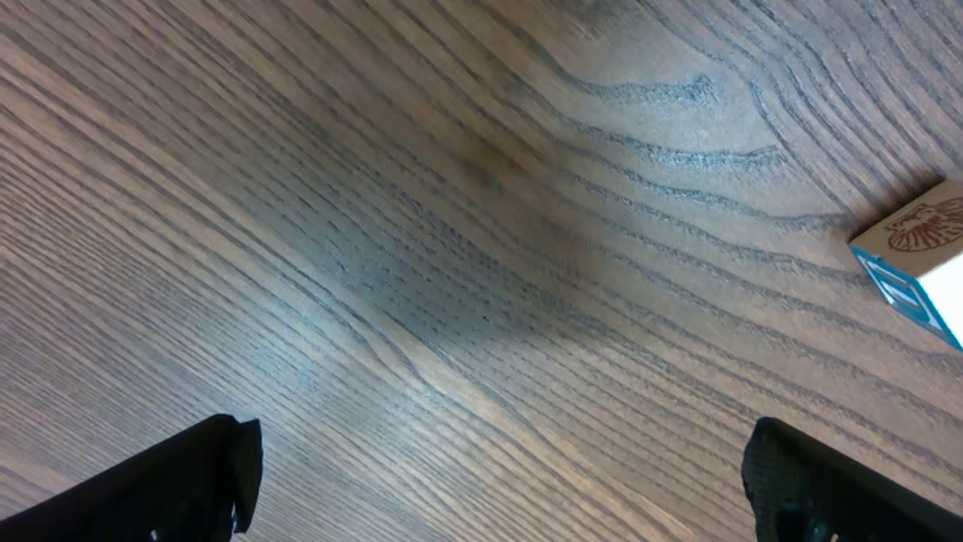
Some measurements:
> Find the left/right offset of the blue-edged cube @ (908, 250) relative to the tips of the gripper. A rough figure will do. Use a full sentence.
The left/right displacement of the blue-edged cube @ (908, 250) relative to the tool tip is 11 centimetres to the right.
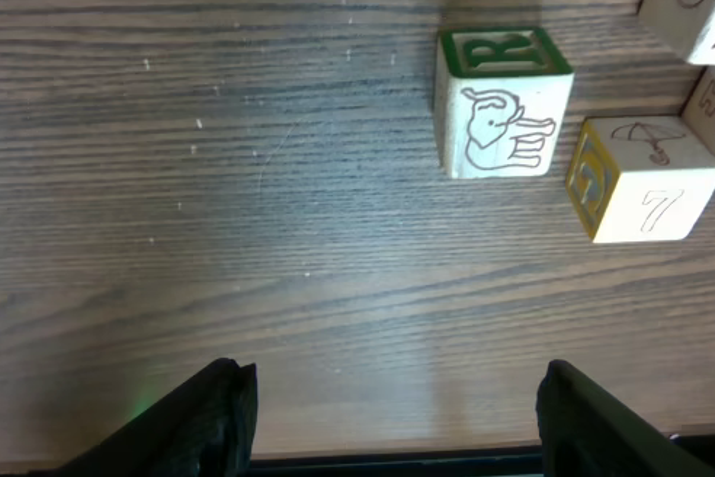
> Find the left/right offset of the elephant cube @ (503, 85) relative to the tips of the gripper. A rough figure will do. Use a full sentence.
The left/right displacement of the elephant cube @ (503, 85) relative to the tool tip is 3 centimetres to the right.
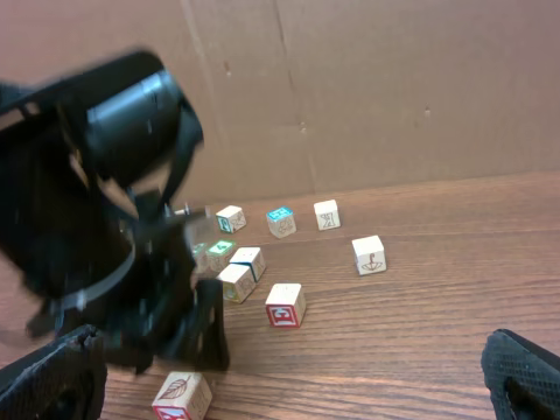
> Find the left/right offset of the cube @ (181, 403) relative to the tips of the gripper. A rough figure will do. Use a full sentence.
The left/right displacement of the cube @ (181, 403) relative to the tool tip is 9 centimetres to the left.
